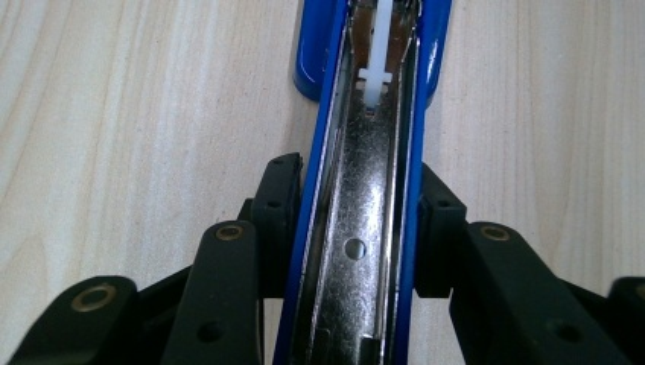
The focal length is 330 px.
Taking depth into account, the white plastic pusher at (x=374, y=76) and pixel (x=323, y=183) are 1.1 inches apart.
Looking through the camera, the white plastic pusher at (x=374, y=76) is about 2.9 inches away.
Between pixel (x=629, y=234) and pixel (x=381, y=233), the one closer to the camera is pixel (x=381, y=233).
When pixel (x=493, y=17) and pixel (x=168, y=306) are compared by distance to the camera, the closer is pixel (x=168, y=306).
The camera is separated from pixel (x=323, y=183) by 2.9 inches.
Pixel (x=464, y=139) is at a depth of 4.6 inches.
The estimated distance from pixel (x=493, y=17) to pixel (x=145, y=210) is 5.8 inches.
